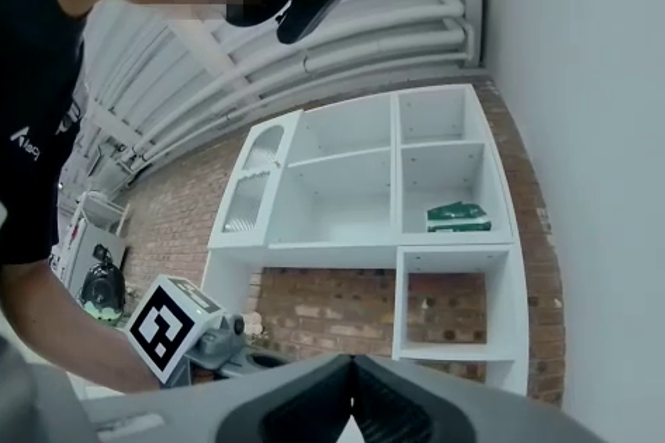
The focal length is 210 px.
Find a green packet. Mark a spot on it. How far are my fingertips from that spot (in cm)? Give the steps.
Where the fingertips would meet: at (340, 343), depth ≈ 10.7 cm
Green packet: at (459, 215), depth ≈ 52.2 cm
Ahead = object depth - fingertip depth = 52.2 - 10.7 = 41.5 cm
Right of the fingertips ≈ 28.3 cm
Down from the fingertips ≈ -12.7 cm
Straight-line distance = √(ahead² + right² + down²) = √(41.5² + 28.3² + (-12.7)²) = 51.8 cm
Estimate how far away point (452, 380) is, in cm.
7.4
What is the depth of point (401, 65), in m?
1.154
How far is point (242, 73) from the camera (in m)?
1.232
